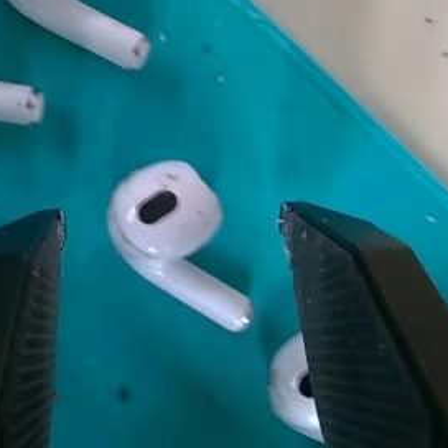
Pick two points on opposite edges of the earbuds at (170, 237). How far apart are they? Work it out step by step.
True size: about 2.8 cm
Endpoints: (149, 165), (192, 308)
Size in the image = sqrt((192 - 149)^2 + (308 - 165)^2) = 149 px
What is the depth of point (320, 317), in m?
0.084
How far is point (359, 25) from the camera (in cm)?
12.7
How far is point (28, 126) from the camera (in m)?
0.121
